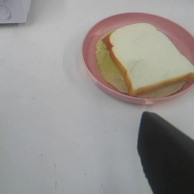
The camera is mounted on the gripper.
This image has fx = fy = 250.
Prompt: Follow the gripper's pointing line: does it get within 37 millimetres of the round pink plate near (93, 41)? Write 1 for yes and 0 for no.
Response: 0

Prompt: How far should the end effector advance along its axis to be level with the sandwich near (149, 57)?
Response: 27.0 centimetres

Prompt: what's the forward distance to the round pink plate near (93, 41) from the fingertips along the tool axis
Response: 36.1 centimetres

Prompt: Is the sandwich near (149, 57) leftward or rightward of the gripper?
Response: right

